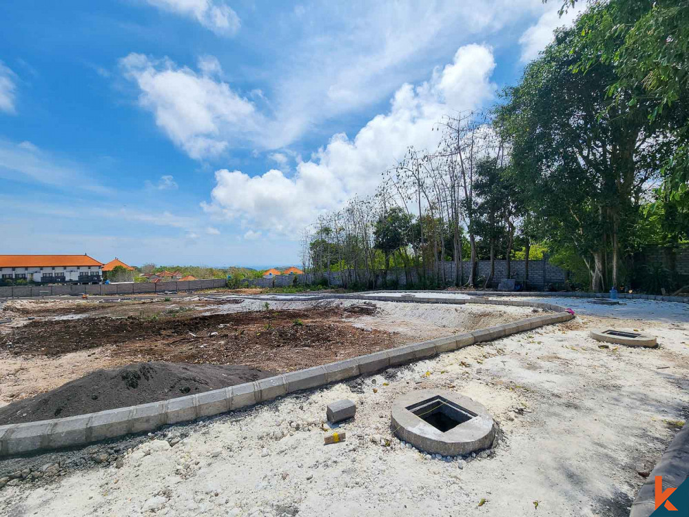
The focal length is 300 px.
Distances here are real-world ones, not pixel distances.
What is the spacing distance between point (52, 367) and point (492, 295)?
12.1 m

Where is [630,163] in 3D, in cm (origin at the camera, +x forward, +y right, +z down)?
(927, 870, -289)

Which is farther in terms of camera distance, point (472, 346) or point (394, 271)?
point (394, 271)

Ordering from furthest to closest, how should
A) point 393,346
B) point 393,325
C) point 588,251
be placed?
point 588,251 → point 393,325 → point 393,346

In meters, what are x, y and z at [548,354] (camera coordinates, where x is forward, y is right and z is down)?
(4.14, 2.78, 1.31)

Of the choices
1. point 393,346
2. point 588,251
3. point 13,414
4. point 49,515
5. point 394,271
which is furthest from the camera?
point 394,271

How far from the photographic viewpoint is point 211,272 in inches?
1602

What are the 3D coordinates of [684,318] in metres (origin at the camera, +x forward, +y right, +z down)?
(6.02, 6.73, 1.18)

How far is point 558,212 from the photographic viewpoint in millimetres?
9984

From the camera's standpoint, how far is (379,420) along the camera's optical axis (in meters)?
2.53

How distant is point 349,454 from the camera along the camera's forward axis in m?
2.09

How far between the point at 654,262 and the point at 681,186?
8.35 meters

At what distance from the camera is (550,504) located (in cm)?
159

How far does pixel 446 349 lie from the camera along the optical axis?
170 inches

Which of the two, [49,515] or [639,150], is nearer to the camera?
[49,515]

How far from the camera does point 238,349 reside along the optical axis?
568 centimetres

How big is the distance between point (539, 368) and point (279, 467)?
126 inches

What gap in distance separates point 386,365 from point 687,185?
4664 millimetres

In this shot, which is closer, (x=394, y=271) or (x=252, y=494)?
(x=252, y=494)

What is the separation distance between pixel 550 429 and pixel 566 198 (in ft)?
31.8

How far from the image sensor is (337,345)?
588cm

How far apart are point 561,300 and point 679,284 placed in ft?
12.8

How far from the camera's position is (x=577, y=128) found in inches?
382
